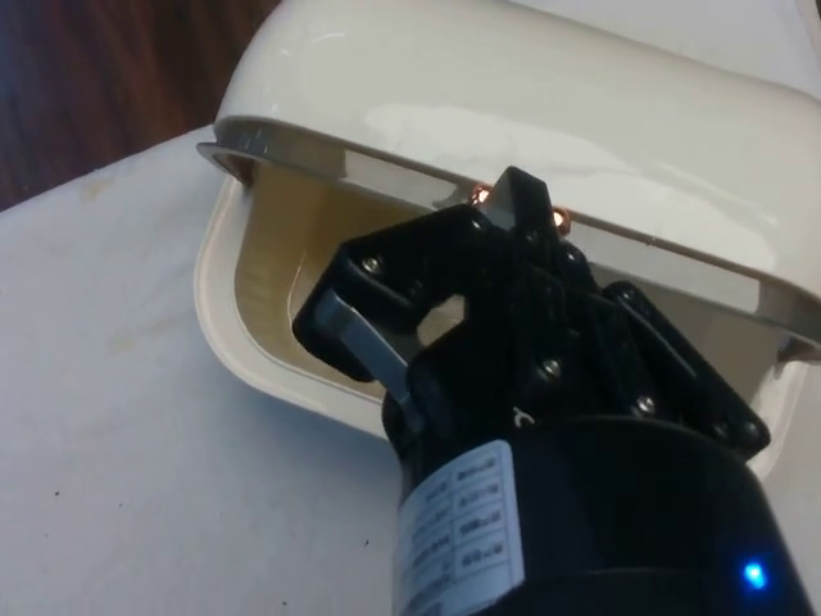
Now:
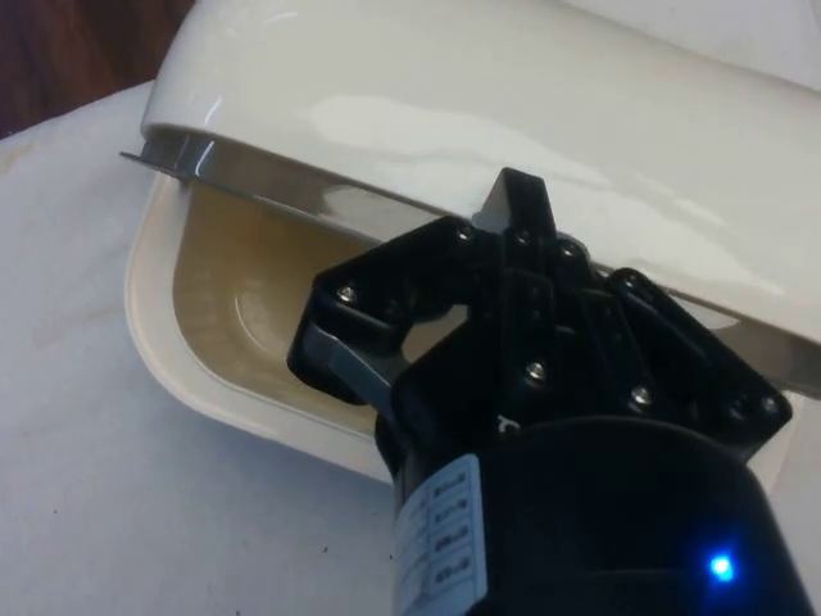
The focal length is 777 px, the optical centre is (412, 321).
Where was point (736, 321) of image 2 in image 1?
[717, 269]
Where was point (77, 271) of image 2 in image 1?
[150, 286]
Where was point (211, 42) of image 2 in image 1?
[273, 53]
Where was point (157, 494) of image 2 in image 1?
[214, 487]
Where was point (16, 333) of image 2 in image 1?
[94, 341]
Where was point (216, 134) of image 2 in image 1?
[282, 121]
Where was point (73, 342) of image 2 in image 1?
[144, 349]
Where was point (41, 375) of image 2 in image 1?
[115, 379]
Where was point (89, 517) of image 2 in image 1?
[153, 509]
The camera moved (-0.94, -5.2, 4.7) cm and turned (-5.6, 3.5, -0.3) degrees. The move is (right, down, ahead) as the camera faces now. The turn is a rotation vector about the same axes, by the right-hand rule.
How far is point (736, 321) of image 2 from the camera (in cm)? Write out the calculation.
Same point in image 1: (717, 269)
Lens distortion: small
With the camera's turn undone = (717, 269) rotated by (5.6, -3.5, 0.3) degrees = (667, 195)
Shift in y = 195 − 321 = -126 px
Pixels from centre = 195 − 321 = -126 px
Depth = (focal length × move down − pixels from centre × move ahead) ÷ shift = (777 × (-5.2) − (-126) × 4.7) ÷ (-126) = (-4040.4 − (-592.2)) ÷ (-126) = -3448.2 ÷ (-126) = 27.4 cm
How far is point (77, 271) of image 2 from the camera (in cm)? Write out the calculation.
Same point in image 1: (150, 286)
Lens distortion: small
With the camera's turn undone = (150, 286) rotated by (5.6, -3.5, 0.3) degrees = (94, 206)
Shift in y = 206 − 271 = -65 px
Pixels from centre = 206 − 321 = -115 px
Depth = (focal length × move down − pixels from centre × move ahead) ÷ shift = (777 × (-5.2) − (-115) × 4.7) ÷ (-65) = (-4040.4 − (-540.5)) ÷ (-65) = -3499.9 ÷ (-65) = 53.8 cm
